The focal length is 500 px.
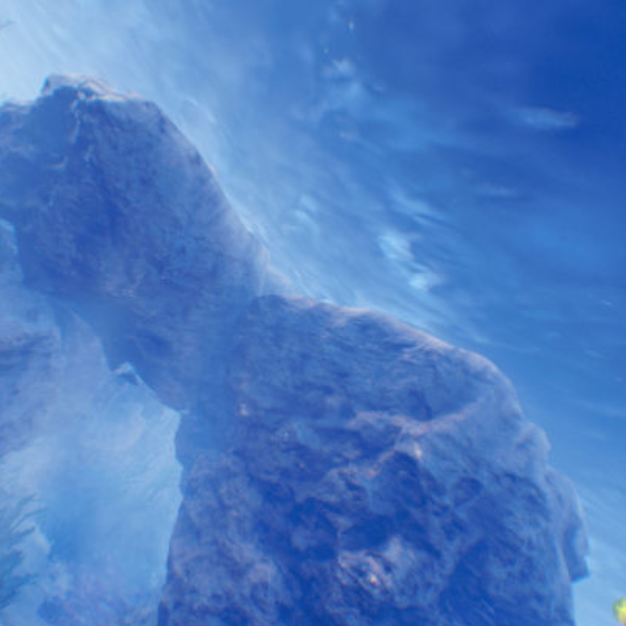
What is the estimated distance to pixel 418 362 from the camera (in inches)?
370

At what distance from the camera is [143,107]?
26.3ft

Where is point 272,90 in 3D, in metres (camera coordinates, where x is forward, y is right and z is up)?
(13.46, -1.16, 6.22)

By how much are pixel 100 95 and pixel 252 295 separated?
4931 millimetres

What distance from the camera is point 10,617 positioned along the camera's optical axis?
883 cm

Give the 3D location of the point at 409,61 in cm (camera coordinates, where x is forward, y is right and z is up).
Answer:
(936, 179, 480)

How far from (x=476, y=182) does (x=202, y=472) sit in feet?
27.8

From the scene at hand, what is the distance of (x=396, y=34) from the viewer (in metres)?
9.10

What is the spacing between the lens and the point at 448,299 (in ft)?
48.7

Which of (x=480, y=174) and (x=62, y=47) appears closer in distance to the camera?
(x=480, y=174)

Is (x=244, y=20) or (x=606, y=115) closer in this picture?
(x=606, y=115)

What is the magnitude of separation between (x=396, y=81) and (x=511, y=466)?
749 cm

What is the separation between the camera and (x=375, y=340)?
9893mm

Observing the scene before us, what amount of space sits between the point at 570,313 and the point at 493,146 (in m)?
4.29

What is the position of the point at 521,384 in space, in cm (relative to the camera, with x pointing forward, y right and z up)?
(1542, 605, -204)

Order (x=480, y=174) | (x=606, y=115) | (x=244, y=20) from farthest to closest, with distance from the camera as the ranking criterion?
(x=244, y=20) → (x=480, y=174) → (x=606, y=115)

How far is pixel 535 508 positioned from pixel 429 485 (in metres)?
2.09

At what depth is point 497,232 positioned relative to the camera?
440 inches

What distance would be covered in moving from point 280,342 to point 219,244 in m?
2.27

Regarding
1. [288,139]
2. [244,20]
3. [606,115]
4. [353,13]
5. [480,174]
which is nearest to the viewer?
[606,115]

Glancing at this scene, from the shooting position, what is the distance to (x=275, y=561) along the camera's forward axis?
820cm

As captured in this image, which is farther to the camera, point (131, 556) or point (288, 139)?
point (131, 556)

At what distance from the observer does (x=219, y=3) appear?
1225cm
